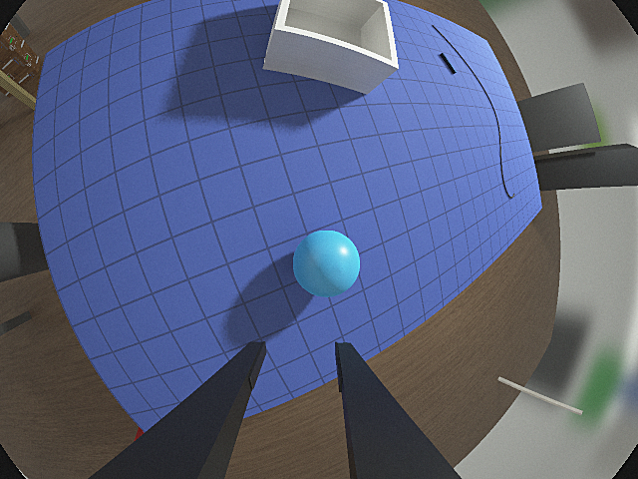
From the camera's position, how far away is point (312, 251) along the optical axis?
0.574ft

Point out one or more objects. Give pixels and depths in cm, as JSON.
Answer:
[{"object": "bin", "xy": [331, 53], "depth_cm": 17.2}, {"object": "ball", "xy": [326, 263], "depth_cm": 17.0}]

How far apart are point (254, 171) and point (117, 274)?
0.535 feet

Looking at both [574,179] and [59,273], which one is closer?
[59,273]

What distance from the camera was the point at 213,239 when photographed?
191 millimetres

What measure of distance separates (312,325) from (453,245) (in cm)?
22.4

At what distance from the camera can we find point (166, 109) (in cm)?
16.6

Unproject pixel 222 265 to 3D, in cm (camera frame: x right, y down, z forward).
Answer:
(-8.5, 2.3, 19.5)

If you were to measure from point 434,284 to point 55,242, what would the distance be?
1.476 feet

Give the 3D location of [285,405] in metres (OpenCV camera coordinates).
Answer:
(-0.177, 0.881, 1.027)

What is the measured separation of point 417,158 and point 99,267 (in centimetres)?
37.2

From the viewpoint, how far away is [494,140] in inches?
13.85

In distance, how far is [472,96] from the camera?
1.068 feet

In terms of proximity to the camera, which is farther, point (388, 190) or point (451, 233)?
point (451, 233)

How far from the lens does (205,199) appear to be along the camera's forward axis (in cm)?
18.7

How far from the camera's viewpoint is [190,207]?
0.18m

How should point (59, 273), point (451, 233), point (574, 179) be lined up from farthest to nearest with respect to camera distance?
point (574, 179) > point (451, 233) > point (59, 273)

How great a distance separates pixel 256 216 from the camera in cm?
20.4
